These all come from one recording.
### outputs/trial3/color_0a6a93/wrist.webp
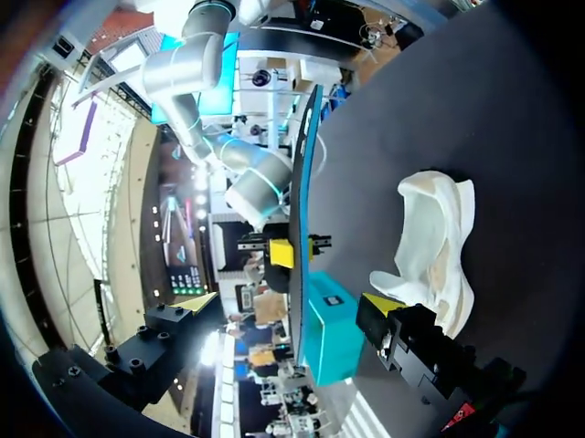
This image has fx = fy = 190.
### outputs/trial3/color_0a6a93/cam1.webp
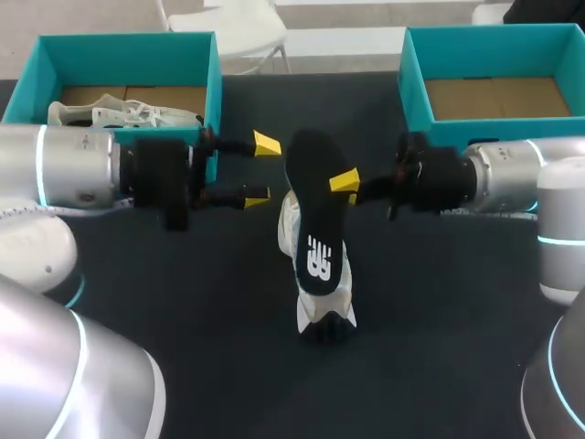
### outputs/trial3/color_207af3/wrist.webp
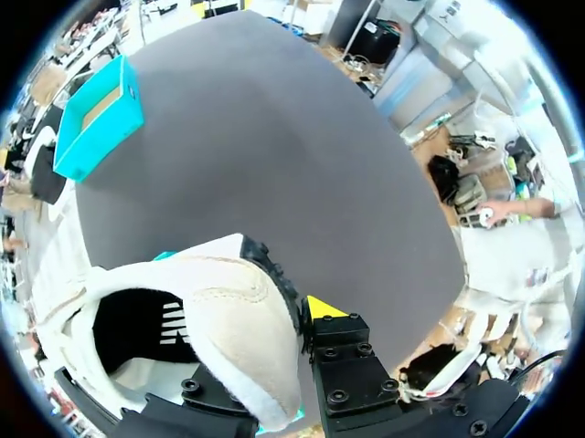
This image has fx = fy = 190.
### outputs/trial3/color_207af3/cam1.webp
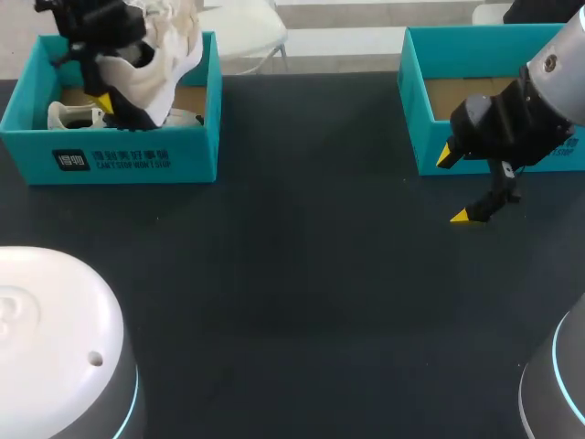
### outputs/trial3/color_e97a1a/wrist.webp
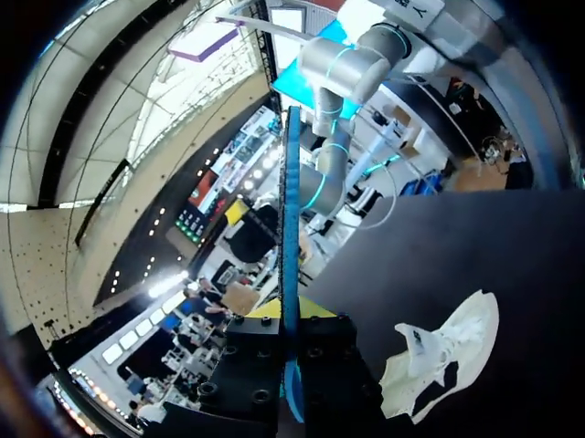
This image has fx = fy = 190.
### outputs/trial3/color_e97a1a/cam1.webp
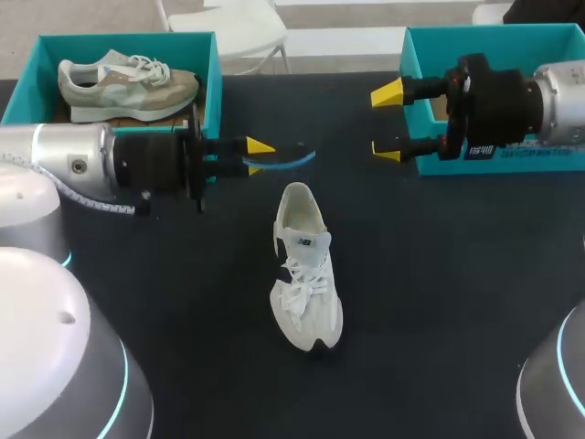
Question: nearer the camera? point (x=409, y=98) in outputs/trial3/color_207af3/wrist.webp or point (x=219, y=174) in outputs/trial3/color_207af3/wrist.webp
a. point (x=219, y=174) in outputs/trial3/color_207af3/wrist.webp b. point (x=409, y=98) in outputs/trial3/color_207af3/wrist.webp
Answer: a

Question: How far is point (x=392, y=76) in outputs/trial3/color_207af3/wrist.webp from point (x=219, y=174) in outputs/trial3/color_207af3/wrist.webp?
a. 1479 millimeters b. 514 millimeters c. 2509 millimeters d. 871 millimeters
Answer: d

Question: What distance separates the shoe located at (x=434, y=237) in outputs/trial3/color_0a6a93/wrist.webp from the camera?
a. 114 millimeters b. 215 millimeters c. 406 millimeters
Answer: b

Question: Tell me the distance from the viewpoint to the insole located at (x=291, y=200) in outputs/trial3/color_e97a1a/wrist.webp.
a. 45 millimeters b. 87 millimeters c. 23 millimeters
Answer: b

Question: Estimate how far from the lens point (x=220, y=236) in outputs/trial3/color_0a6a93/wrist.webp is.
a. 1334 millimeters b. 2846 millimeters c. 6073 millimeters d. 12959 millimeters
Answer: c

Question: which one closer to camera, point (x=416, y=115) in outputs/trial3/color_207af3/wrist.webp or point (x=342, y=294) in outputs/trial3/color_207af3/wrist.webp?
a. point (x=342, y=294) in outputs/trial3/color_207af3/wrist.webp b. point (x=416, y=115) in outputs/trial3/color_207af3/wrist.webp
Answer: a

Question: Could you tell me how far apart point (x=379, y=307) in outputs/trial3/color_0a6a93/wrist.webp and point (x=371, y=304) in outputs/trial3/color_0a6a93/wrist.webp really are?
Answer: 7 millimeters.

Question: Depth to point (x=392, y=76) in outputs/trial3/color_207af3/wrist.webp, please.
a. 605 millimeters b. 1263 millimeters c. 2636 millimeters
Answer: a

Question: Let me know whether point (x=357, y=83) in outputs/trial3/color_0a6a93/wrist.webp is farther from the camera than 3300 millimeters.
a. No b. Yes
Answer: a

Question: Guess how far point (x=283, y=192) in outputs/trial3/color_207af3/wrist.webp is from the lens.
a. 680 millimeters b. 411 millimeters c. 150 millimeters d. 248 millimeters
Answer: b

